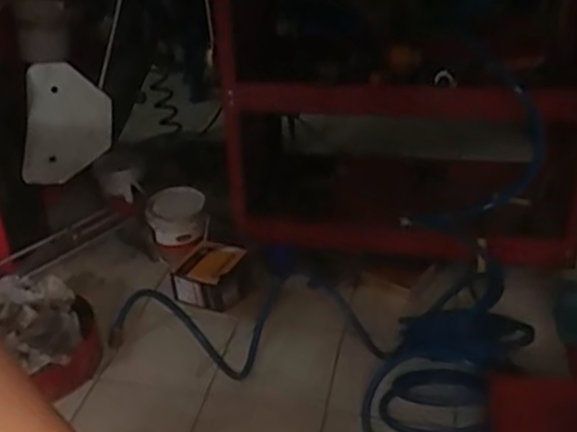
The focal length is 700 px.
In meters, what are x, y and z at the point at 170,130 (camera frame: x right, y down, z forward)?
(-0.282, -0.203, 1.660)

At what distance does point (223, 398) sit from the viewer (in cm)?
111.5

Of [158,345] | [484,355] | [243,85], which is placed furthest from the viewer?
[243,85]

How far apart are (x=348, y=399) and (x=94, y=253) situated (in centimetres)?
65.4

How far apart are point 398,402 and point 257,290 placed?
0.338 m

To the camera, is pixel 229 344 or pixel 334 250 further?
pixel 334 250

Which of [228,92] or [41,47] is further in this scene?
[41,47]

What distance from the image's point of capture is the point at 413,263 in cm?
135.7

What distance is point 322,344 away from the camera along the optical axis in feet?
3.853

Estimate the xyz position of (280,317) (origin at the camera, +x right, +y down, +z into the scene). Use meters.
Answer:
(-0.015, 0.178, 1.234)

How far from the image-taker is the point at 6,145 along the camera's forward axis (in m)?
1.238

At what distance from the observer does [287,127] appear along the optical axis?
1.597 m

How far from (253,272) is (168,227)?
0.199 m

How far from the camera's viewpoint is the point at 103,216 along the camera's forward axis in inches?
55.33

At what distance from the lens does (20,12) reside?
1.351 metres

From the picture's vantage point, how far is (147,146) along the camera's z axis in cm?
170.1

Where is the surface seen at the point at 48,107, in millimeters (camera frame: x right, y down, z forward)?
(-430, -194, 1237)

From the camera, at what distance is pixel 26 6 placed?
134.7 centimetres

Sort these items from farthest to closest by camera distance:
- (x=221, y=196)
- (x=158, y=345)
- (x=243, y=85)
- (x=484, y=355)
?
(x=221, y=196)
(x=243, y=85)
(x=158, y=345)
(x=484, y=355)

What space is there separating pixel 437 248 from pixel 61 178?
69.5cm

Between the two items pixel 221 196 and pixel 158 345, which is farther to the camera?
pixel 221 196

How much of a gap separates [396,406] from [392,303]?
0.285 m

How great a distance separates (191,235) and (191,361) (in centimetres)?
29.3
